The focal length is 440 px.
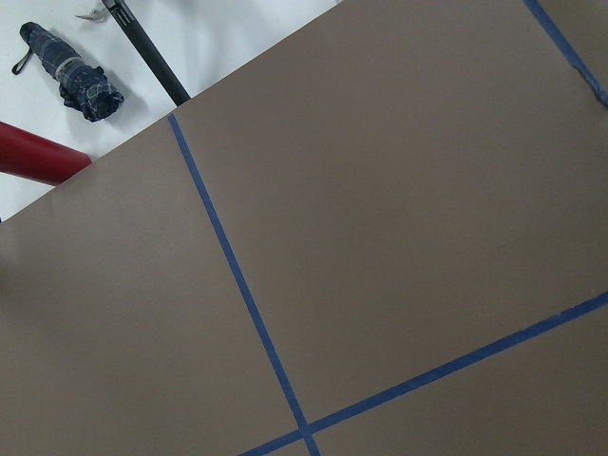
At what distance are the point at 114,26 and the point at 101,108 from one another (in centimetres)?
16.4

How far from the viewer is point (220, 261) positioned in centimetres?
50.3

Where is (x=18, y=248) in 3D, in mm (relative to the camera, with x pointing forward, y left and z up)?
(592, 384, -24)

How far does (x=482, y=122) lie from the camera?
17.30 inches

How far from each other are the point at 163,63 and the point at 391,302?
0.437 metres

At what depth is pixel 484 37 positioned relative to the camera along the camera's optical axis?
448 millimetres

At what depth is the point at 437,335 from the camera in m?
0.428

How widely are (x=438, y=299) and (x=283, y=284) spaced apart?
16.1 cm

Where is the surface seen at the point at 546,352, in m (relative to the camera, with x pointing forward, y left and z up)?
(0.400, -0.219, -0.111)

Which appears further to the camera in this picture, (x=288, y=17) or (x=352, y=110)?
(x=288, y=17)

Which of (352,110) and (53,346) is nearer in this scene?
(352,110)

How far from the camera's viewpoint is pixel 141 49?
1.915 ft

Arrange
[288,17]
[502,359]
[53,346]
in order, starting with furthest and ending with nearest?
[288,17] > [53,346] > [502,359]

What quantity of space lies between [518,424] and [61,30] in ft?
2.843

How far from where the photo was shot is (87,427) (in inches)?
20.83

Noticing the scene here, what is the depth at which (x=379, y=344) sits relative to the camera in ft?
1.452

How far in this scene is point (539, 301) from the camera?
1.332ft

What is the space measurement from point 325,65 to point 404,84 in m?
0.092

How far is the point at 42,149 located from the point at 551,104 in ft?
2.026

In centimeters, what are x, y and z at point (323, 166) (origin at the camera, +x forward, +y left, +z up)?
(48.1, -2.1, 7.0)

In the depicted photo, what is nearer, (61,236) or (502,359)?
(502,359)

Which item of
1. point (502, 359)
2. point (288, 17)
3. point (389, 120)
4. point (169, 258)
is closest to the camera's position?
point (502, 359)

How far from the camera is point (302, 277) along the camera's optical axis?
47.3 centimetres
